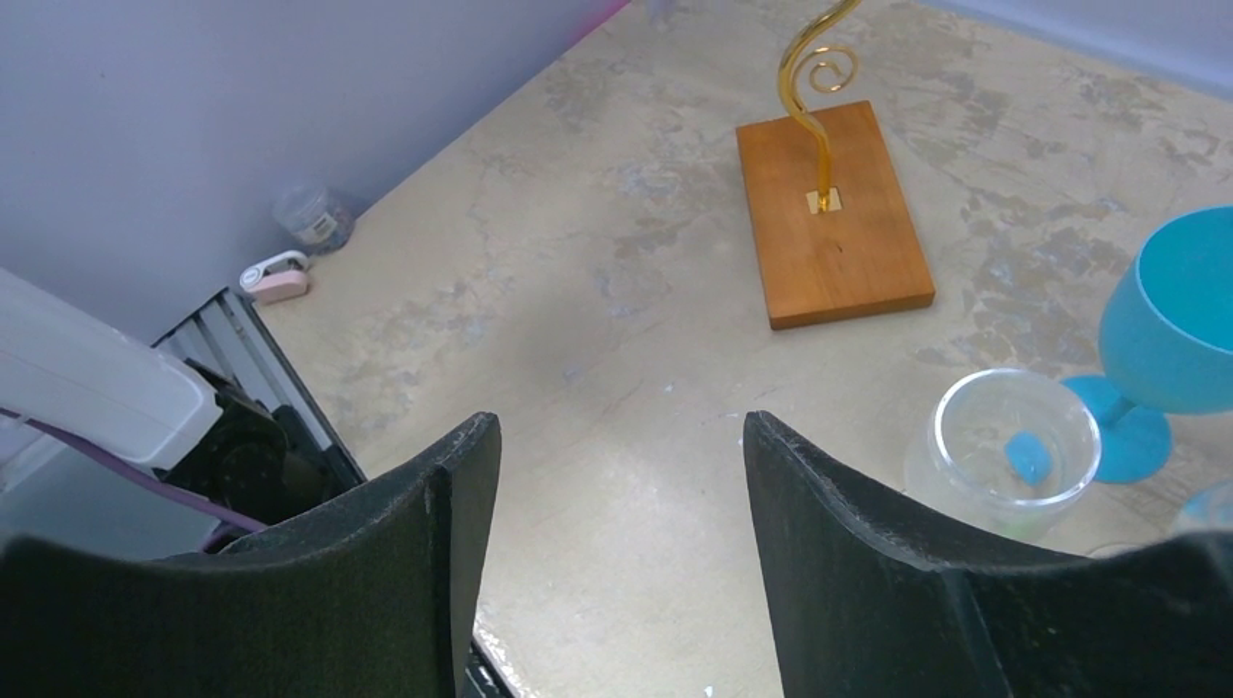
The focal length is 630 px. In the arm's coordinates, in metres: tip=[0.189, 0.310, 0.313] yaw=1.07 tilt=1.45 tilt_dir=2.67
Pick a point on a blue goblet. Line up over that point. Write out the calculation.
Blue goblet: pixel (1166, 326)
Spot straight below the gripper: (745, 625)
Gap right in the image ~ 0.202 m
Gap up in the image ~ 0.085 m
Image right, in the arm's axes = (cos(yaw), sin(yaw)) = (cos(1.07), sin(1.07)) = (0.480, 0.877)
Image up, in the arm's axes = (-sin(yaw), cos(yaw)) = (-0.877, 0.480)
Move = gap right * image right + gap up * image up = 0.202 * (0.480, 0.877) + 0.085 * (-0.877, 0.480) = (0.022, 0.218) m
Goal = tip + move = (0.189, 0.310) + (0.022, 0.218) = (0.211, 0.528) m
Length of the move = sqrt(0.022**2 + 0.218**2) = 0.219 m
Lined up already (within 0.02 m)? 0.219 >= 0.02, so no
